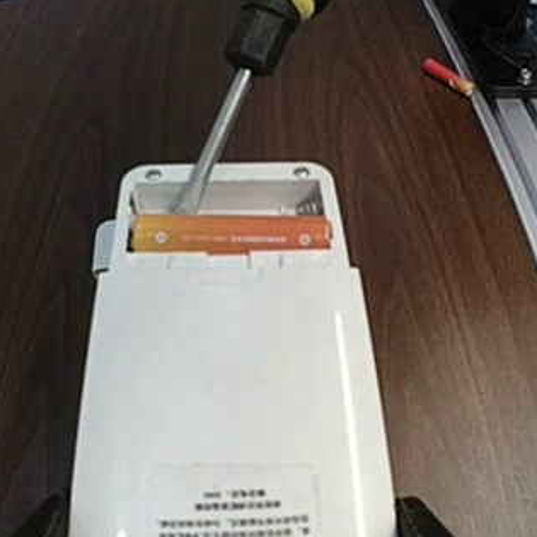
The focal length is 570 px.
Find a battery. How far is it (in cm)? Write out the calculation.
Location: (157, 232)
Edge pixels: (132, 234), (329, 234)
Apparent size = 329 - 132 = 197 px
True size ~ 4.3 cm
Depth = focal length * true size / apparent size = 570 * 4.3 / 197 = 12.4 cm
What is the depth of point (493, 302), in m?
0.284
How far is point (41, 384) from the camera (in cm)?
28.2
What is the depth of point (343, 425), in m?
0.093
